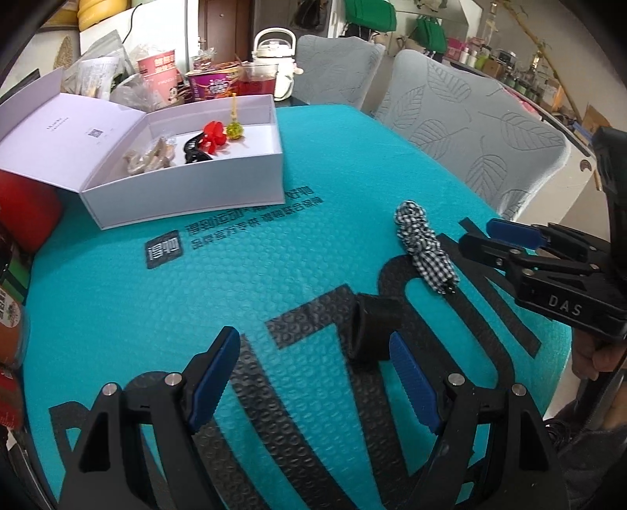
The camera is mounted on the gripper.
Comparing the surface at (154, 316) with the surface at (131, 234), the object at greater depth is the surface at (131, 234).
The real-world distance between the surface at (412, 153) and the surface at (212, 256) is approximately 33.1 centimetres.
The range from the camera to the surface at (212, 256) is 19.2 centimetres.
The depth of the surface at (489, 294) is 19.4 centimetres.
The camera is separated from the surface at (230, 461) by 10.4 centimetres.
